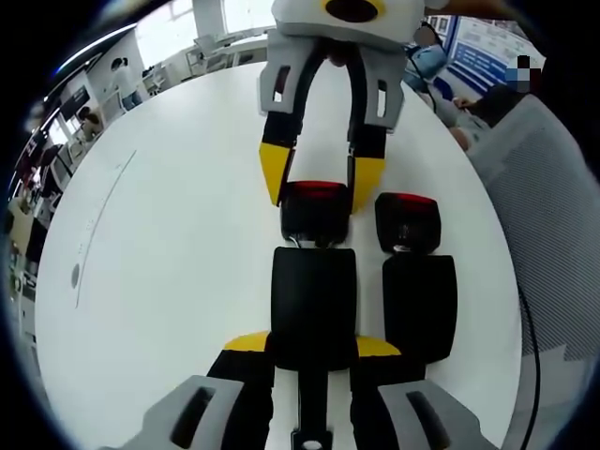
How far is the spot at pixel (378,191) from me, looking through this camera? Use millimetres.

181 mm

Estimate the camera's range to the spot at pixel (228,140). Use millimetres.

220 mm

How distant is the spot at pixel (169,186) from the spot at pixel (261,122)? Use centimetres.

14.9 cm

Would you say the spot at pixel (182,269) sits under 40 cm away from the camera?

Yes

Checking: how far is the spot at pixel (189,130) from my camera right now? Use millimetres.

243 mm

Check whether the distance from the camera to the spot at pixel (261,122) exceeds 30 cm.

No

